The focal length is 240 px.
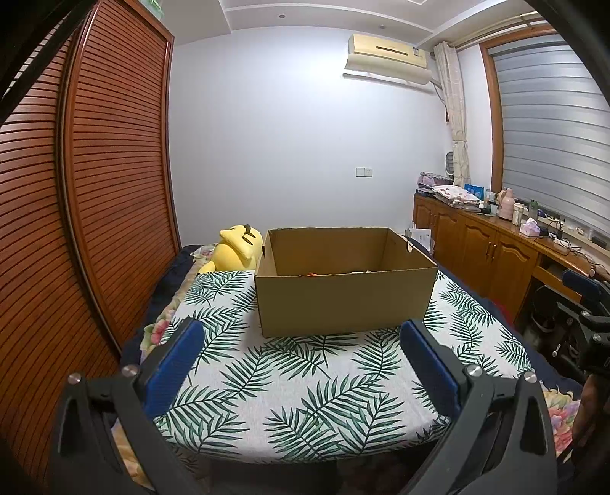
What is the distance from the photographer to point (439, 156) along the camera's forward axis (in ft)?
6.906

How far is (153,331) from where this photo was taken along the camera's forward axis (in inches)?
24.01

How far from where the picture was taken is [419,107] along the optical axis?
1.896m

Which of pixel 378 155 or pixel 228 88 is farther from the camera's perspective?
pixel 378 155

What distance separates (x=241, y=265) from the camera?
107.0cm

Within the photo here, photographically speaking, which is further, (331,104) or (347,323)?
(331,104)

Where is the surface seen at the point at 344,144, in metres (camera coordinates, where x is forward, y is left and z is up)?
(2.017, -0.388, 1.027)

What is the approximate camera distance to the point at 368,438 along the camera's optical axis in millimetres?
206

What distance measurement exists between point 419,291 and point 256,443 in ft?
1.131

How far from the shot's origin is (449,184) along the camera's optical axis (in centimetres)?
192.9

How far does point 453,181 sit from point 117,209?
99.13 inches

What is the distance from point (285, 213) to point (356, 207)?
2.327 feet

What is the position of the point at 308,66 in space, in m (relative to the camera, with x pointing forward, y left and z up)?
(1.674, -0.050, 1.750)

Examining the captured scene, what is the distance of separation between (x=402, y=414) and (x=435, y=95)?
9.367ft

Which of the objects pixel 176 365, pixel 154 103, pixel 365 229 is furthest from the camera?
pixel 154 103

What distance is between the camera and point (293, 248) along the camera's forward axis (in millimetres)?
571

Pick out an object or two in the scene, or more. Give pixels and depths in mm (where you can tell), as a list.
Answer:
- yellow plush toy [238, 248]: 1074 mm
- louvred wooden wardrobe [95, 190]
- open brown cardboard box [345, 301]: 362 mm
- palm-leaf cloth [305, 396]: 274 mm

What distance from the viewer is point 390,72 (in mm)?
1632
